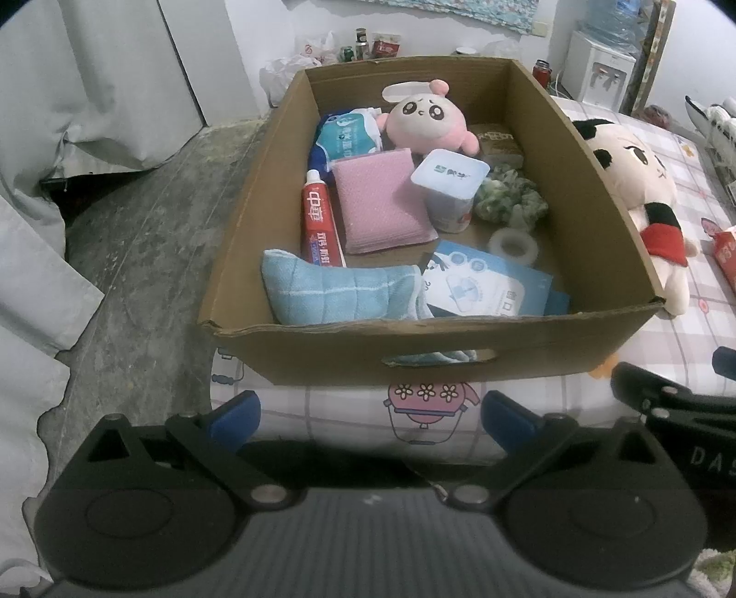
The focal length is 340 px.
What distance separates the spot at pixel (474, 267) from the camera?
It's about 28.7cm away.
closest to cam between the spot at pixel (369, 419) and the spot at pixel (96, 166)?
I'd say the spot at pixel (369, 419).
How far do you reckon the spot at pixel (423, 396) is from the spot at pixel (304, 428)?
About 10.5cm apart.
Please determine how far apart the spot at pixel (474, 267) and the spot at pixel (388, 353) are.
13.0cm or so.
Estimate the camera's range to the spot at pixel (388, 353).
It's roughly 20.6cm from the lens.
